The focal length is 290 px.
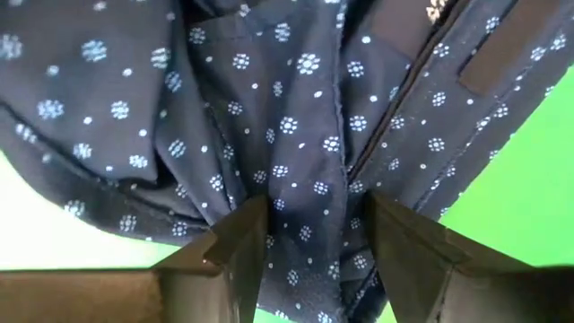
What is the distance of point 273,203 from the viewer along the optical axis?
0.328ft

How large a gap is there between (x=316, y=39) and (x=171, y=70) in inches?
1.83

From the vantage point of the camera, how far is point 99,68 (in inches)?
3.44

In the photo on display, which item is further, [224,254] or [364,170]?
[364,170]

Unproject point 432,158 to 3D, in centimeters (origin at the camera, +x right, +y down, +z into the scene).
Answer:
(5.1, -0.2, 10.2)

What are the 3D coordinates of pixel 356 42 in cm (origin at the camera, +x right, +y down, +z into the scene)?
(2.2, -3.8, 9.2)

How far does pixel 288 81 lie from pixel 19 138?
88mm

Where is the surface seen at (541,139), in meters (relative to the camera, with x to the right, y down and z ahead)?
(0.093, -0.008, 0.105)

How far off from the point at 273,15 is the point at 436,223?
7.7 cm

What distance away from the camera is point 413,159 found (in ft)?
0.337

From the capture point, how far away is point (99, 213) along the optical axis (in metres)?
0.099

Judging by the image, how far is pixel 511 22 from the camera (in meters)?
0.093

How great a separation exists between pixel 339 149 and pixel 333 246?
0.108ft

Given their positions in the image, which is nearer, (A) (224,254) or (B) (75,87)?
(A) (224,254)

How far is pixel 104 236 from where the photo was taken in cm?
11.8

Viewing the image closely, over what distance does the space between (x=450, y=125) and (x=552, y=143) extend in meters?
0.041

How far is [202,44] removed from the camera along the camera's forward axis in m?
0.096

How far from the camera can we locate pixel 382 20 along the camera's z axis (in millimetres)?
90

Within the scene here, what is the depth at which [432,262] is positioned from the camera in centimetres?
6.4

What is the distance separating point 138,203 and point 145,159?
19mm
